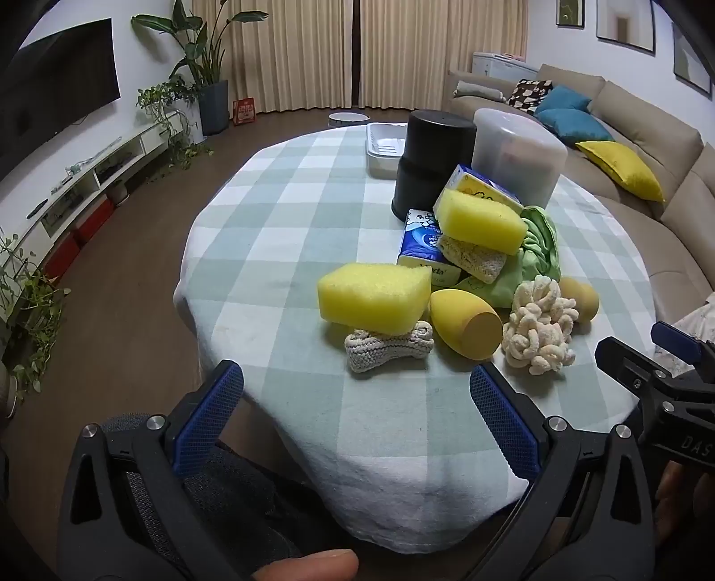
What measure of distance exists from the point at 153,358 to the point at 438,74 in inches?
125.72

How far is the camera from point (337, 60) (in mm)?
2103

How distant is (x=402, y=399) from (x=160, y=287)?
41.59 inches

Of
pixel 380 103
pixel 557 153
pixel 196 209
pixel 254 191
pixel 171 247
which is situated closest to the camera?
pixel 557 153

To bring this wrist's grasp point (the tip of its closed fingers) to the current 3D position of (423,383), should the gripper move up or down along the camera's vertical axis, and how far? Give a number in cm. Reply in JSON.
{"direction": "down", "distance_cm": 3.0}

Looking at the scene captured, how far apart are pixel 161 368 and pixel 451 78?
2.53 m

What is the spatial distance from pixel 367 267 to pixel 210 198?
4.576ft

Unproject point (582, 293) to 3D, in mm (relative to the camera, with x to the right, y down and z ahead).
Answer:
(194, 6, 176)

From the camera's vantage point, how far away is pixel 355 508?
0.408 feet

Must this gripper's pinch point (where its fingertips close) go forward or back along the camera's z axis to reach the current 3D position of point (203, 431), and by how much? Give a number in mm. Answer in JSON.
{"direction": "back", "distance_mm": 60}

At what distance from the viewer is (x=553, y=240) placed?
18.6 cm

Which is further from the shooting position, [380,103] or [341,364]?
[380,103]

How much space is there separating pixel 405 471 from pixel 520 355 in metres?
0.11

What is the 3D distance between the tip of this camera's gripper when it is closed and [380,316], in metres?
0.04

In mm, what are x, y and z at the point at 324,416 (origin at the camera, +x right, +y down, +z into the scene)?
(-19, 80, 156)

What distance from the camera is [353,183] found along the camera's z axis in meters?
0.35

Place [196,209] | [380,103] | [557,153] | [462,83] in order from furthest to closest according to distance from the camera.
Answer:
[380,103], [462,83], [196,209], [557,153]

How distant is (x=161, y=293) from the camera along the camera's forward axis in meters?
0.85

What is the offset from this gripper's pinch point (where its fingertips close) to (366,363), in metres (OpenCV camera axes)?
(0.007, 0.013, 0.036)

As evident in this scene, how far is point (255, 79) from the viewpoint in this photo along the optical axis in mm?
2229

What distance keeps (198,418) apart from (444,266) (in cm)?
19.4

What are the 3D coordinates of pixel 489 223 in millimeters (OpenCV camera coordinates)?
(95, -44, 174)

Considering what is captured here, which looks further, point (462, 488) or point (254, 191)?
point (254, 191)

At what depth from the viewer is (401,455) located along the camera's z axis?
138 mm

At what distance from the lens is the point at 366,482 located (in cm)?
13.0

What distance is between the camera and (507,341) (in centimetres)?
17.5
